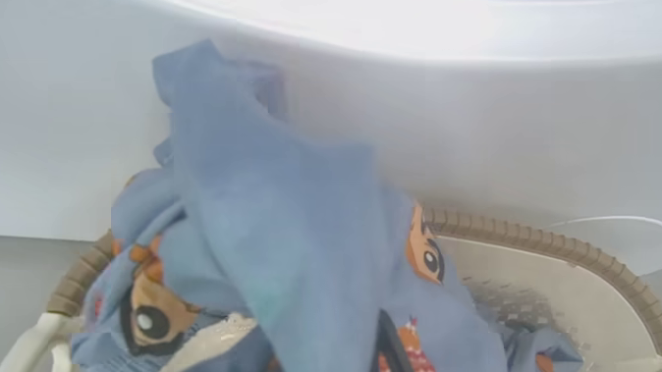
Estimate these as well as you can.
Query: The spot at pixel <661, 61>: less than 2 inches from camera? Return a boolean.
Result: False
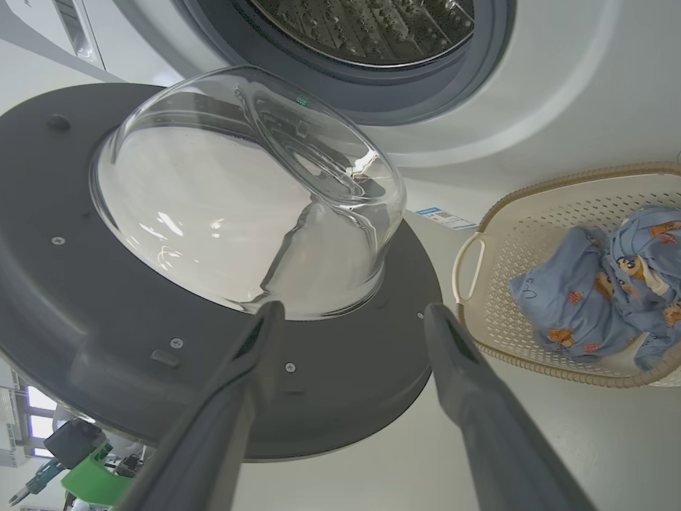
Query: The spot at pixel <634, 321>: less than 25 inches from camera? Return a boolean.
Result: True
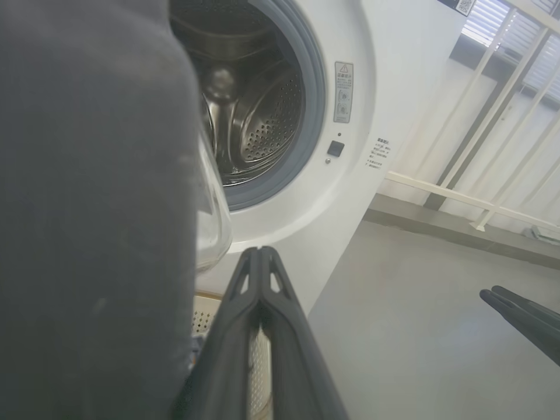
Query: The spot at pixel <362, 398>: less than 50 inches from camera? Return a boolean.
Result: True
